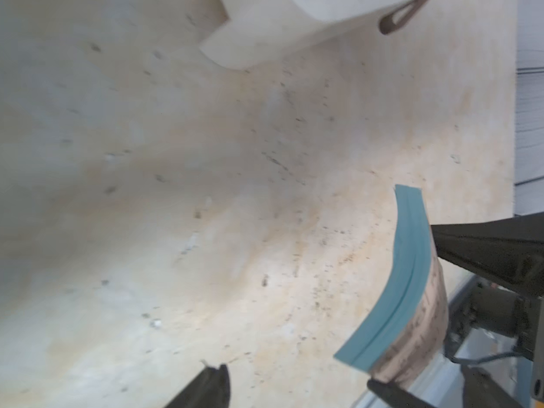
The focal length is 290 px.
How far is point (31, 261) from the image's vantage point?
0.449 feet

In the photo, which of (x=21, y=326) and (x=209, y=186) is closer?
(x=21, y=326)

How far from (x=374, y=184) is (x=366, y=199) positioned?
1.8 centimetres

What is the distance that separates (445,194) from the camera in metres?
0.343

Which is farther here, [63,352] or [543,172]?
[543,172]

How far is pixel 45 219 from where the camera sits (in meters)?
0.138

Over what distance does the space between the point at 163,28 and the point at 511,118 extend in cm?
61.2

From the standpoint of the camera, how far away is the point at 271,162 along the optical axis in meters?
0.194

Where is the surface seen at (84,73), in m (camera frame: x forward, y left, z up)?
(0.142, 0.075, 0.051)

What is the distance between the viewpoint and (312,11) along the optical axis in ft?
0.365

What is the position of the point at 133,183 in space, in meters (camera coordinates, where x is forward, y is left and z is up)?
(0.154, 0.062, 0.008)

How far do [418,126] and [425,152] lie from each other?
1.22 inches

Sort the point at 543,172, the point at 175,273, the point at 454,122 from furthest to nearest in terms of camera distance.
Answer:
the point at 543,172, the point at 454,122, the point at 175,273

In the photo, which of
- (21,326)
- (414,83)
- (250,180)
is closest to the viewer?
(21,326)

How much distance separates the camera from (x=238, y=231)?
18.4 cm

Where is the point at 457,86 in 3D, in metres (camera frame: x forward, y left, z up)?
(0.342, -0.243, 0.145)

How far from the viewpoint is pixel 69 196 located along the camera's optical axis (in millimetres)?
142

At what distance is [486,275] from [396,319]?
73mm

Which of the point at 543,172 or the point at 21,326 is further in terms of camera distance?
the point at 543,172

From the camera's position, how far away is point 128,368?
157 mm

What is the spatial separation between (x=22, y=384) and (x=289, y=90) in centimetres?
18.7

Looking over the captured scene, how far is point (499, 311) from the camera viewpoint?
0.357 m

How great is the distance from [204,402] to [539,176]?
2.459 feet
